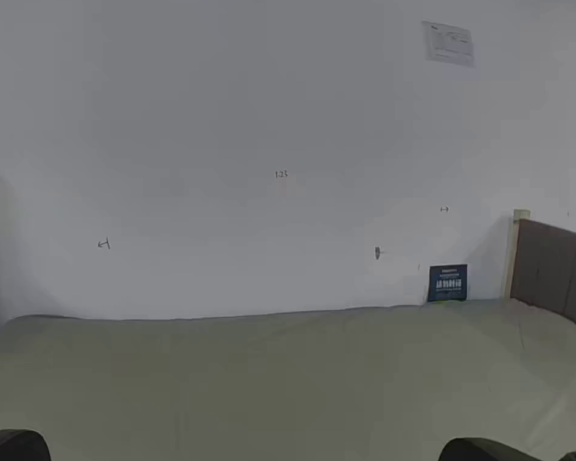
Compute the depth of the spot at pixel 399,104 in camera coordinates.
about 115.4 cm
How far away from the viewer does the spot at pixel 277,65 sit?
about 109.0 cm
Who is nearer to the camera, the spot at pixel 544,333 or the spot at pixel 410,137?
the spot at pixel 544,333
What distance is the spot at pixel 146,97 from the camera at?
about 105.5 cm
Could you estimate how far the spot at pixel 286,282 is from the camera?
about 120.5 cm
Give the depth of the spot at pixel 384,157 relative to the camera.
about 117.8 cm
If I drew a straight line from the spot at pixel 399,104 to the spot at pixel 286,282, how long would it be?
about 75.6 cm
